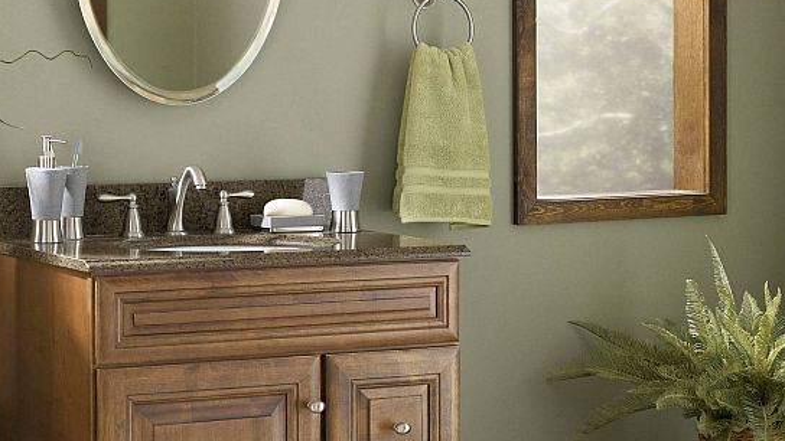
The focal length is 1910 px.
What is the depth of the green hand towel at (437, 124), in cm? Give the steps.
Endpoints: (443, 47), (443, 223)
True span: about 36.1 cm
Apparent span = 223 - 47 = 176 px
Distance = focal length * true span / apparent span = 1910 * 36.1 / 176 = 391.8 cm
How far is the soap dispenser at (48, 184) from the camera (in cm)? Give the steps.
Endpoints: (51, 136), (40, 245)
True span: about 19.9 cm
Apparent span = sqrt((51 - 40)^2 + (245 - 136)^2) = 110 px
Distance = focal length * true span / apparent span = 1910 * 19.9 / 110 = 345.5 cm
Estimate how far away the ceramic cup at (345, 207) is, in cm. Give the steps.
Endpoints: (344, 170), (346, 234)
True span: about 12.5 cm
Apparent span = sqrt((346 - 344)^2 + (234 - 170)^2) = 64 px
Distance = focal length * true span / apparent span = 1910 * 12.5 / 64 = 373.0 cm
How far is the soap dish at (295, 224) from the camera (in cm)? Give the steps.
Endpoints: (252, 224), (329, 223)
True span: about 15.0 cm
Apparent span = sqrt((329 - 252)^2 + (224 - 223)^2) = 77 px
Distance = focal length * true span / apparent span = 1910 * 15.0 / 77 = 372.1 cm
